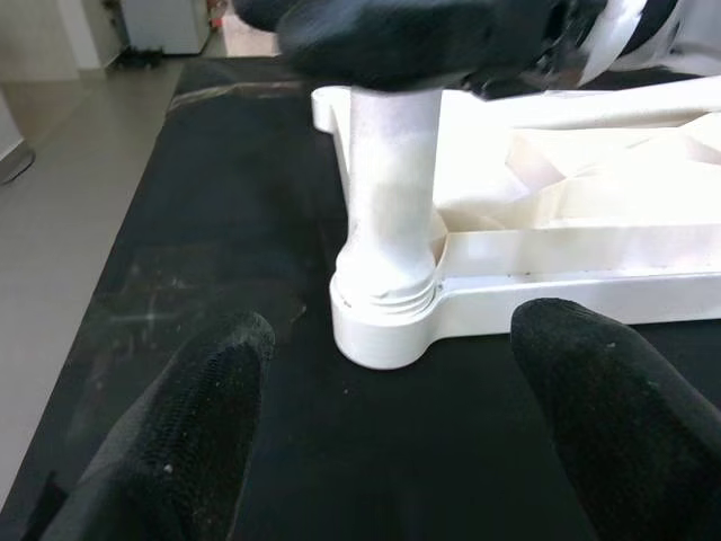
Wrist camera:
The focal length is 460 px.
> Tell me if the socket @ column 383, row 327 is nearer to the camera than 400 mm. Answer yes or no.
Yes
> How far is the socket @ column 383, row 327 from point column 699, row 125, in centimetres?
41.2 cm
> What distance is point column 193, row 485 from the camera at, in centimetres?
6.2 cm
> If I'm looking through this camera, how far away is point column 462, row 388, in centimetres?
23.9 cm
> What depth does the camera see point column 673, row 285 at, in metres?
0.259 m
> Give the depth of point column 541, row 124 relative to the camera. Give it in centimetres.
45.4 cm
